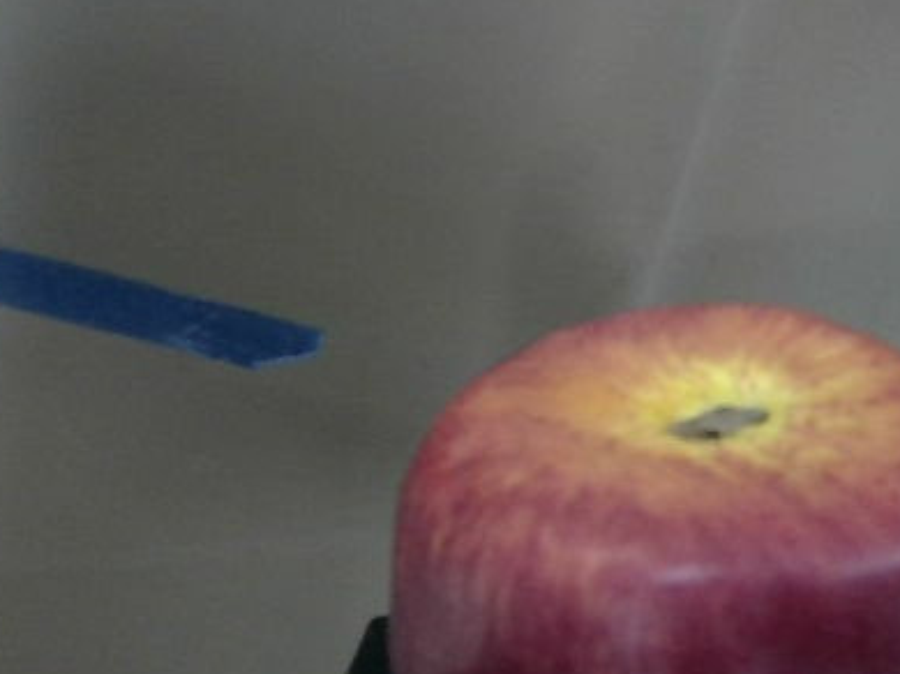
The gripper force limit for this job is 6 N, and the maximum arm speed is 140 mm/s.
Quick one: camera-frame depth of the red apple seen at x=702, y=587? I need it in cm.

12

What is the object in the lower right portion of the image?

It is a red and yellow apple.

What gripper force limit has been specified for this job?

6 N

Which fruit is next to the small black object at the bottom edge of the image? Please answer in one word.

Apple

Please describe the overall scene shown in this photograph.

A red and yellow apple occupies the lower right of the view, against a plain greyish surface. A strip of blue material resembling tape extends in from the left edge, and a small part of a black object is visible at the bottom.

